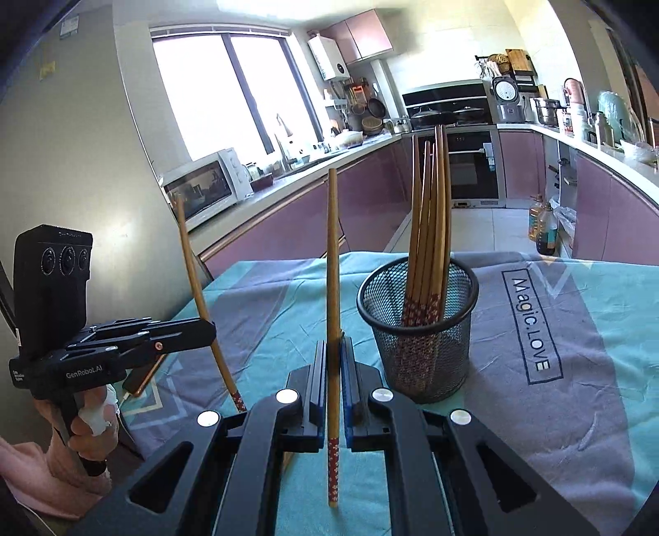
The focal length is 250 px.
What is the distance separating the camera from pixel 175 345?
127 mm

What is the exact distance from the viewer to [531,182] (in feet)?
5.28

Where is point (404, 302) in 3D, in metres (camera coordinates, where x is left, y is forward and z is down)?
(-0.059, 0.199, 0.014)

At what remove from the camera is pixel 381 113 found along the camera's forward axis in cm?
237.0

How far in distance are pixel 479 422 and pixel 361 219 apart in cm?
149.7

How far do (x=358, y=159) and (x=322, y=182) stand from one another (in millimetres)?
490

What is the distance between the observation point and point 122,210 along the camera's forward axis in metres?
0.40

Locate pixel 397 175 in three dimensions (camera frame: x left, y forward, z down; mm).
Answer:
(-590, 2062, -990)

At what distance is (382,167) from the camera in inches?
69.23

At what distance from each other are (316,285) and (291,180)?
2.642 ft

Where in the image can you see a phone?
(142, 379)

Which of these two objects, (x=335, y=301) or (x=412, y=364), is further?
(x=412, y=364)

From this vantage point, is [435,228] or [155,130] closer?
[435,228]

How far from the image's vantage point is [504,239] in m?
1.56

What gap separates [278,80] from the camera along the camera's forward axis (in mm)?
1727

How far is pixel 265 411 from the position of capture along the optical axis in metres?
0.07

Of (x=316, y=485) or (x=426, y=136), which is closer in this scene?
(x=316, y=485)

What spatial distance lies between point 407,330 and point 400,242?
6.525 ft

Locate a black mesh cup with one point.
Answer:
(424, 351)
